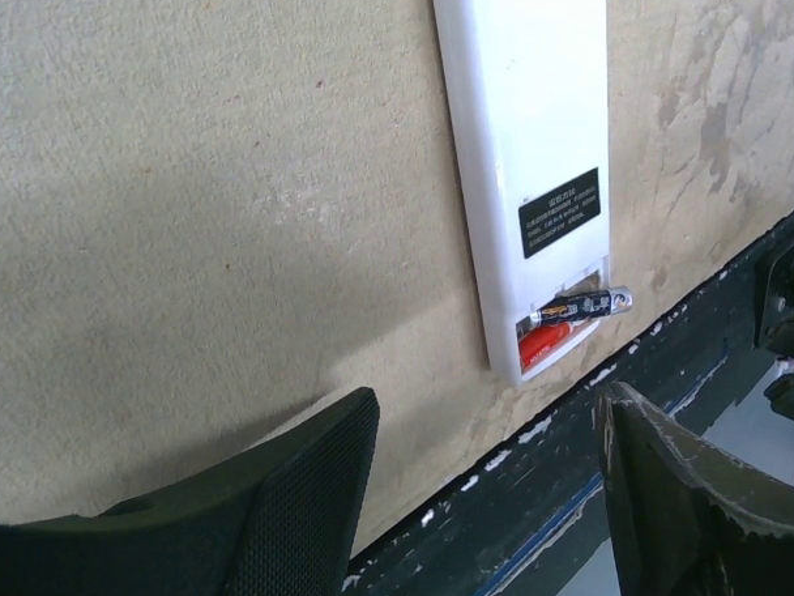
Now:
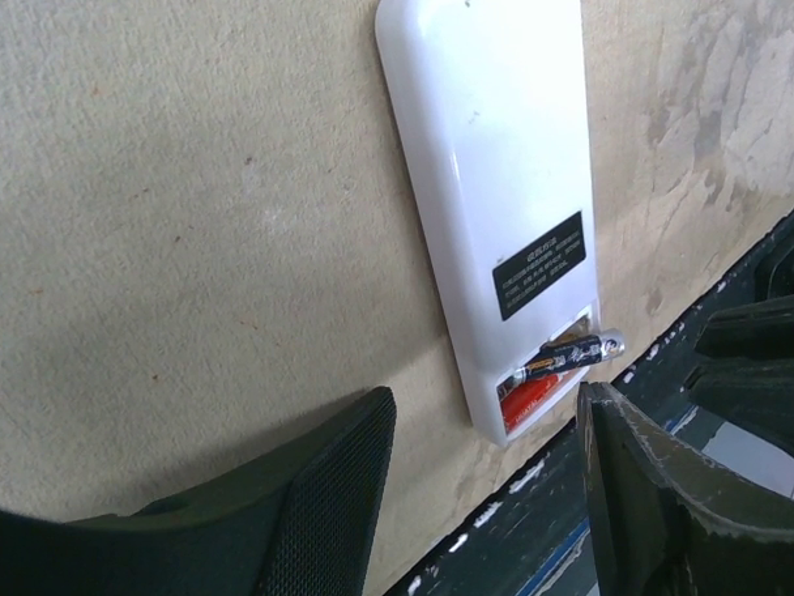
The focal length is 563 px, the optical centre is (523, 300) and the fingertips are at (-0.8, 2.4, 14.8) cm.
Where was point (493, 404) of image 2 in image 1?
[511, 343]
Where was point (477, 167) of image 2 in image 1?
[510, 110]
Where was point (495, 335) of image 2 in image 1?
[517, 271]
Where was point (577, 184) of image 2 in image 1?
[596, 143]
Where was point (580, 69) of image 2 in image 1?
[604, 45]
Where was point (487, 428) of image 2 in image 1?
[504, 366]
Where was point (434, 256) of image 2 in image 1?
[466, 191]
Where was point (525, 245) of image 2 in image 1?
[548, 190]
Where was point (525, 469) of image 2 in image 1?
[534, 423]
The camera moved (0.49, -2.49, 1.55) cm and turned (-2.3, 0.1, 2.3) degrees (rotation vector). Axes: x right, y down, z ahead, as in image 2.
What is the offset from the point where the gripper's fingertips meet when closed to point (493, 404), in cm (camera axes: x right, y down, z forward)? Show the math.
Match in image 1: (511, 343)
Lens distortion: small
Corrected for the turn = (511, 343) rotated by (2.3, -0.1, -2.3) degrees = (511, 321)
Shift in y = 321 − 404 = -83 px
Pixels from centre = 321 − 300 = 21 px
Depth = (focal length × move down − pixels from centre × move ahead) ÷ shift = (563 × (-2.49) − 21 × 1.55) ÷ (-83) = (-1401.87 − 32.55) ÷ (-83) = -1434.42 ÷ (-83) = 17.3 cm
Right of the camera = (x − centre x) × depth ÷ focal length = (493 − 523) × 17.3 ÷ 563 = -0.9 cm
Down from the camera = (y − centre y) × depth ÷ focal length = (404 − 300) × 17.3 ÷ 563 = 3.2 cm
Offset = (right, down, depth) − fingertips = (-0.9, 3.2, 17.3) − (-0.8, 2.4, 14.8) = (-0.1, 0.8, 2.5) cm
Between the fingers? no
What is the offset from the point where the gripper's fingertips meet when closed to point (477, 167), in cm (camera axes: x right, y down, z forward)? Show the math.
Match in image 1: (510, 110)
Lens distortion: small
Corrected for the turn = (510, 110) rotated by (2.3, -0.1, -2.3) degrees = (501, 85)
Shift in y = 85 − 167 = -82 px
Pixels from centre = 85 − 300 = -215 px
Depth = (focal length × move down − pixels from centre × move ahead) ÷ shift = (563 × (-2.49) − (-215) × 1.55) ÷ (-82) = (-1401.87 − (-333.25)) ÷ (-82) = -1068.62 ÷ (-82) = 13.0 cm
Right of the camera = (x − centre x) × depth ÷ focal length = (477 − 523) × 13.0 ÷ 563 = -1.1 cm
Down from the camera = (y − centre y) × depth ÷ focal length = (167 − 300) × 13.0 ÷ 563 = -3.1 cm
Offset = (right, down, depth) − fingertips = (-1.1, -3.1, 13.0) − (-0.8, 2.4, 14.8) = (-0.3, -5.5, -1.8) cm
Between the fingers? no
